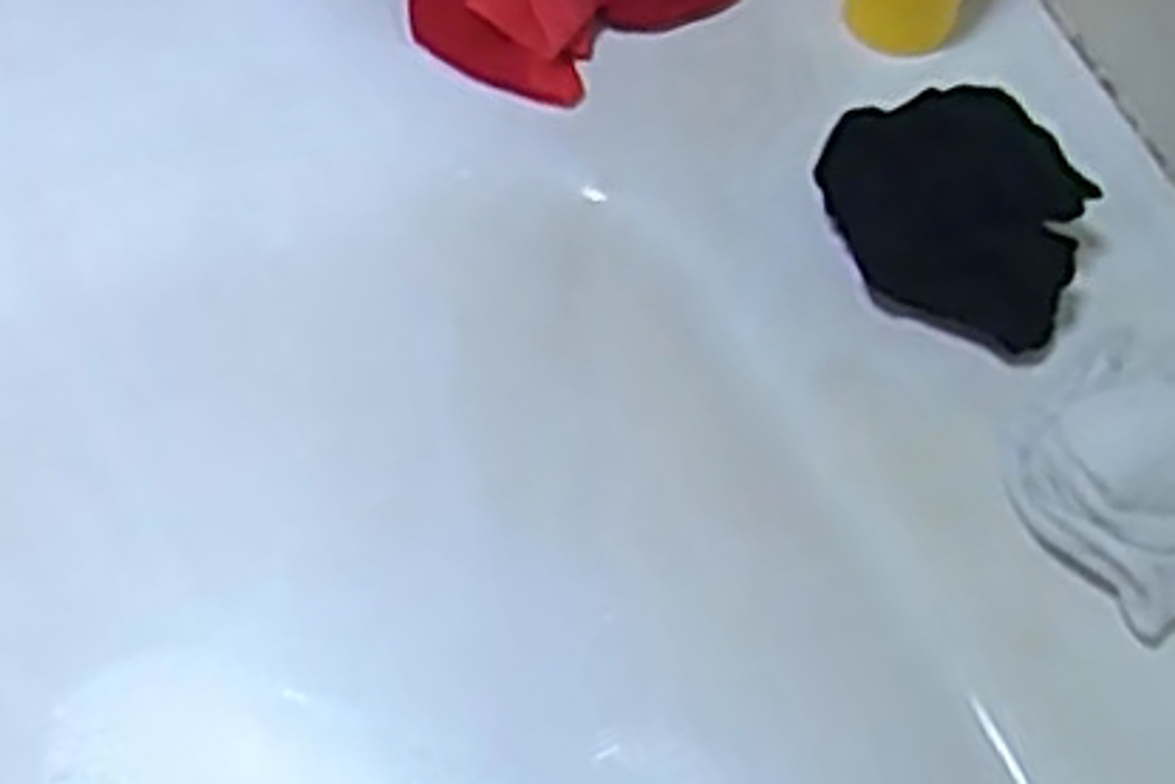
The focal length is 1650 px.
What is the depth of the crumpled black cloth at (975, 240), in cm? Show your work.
Endpoints: (815, 162), (1077, 270)
Physical span ≈ 8.6 cm
Apparent span = √((1077 − 815)² + (270 − 162)²) = 283 px
Depth = focal length × physical span / apparent span = 1650 × 8.6 / 283 = 50.1 cm
